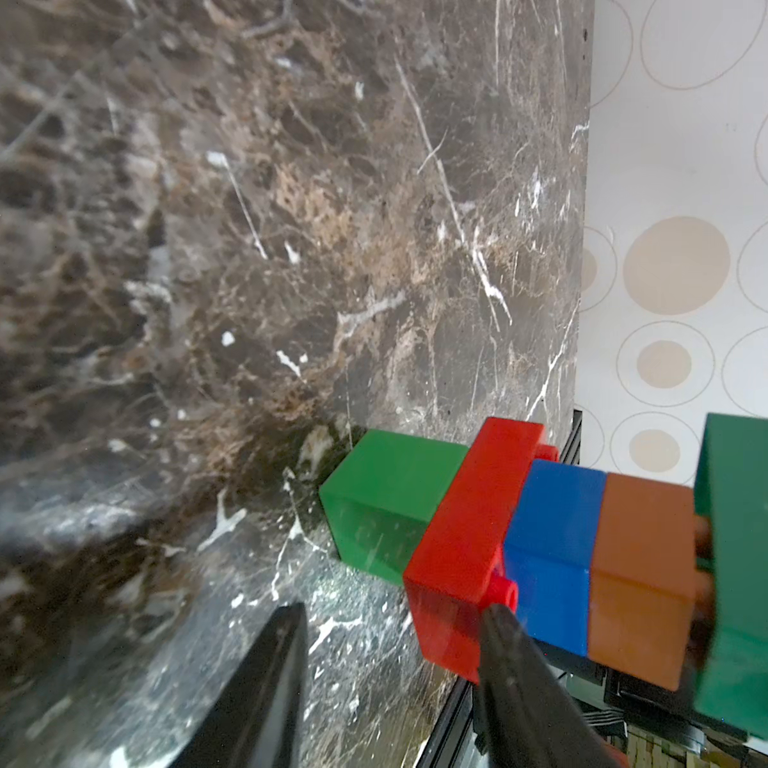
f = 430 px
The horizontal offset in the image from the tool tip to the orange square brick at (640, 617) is two inches right.
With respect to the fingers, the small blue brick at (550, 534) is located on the right.
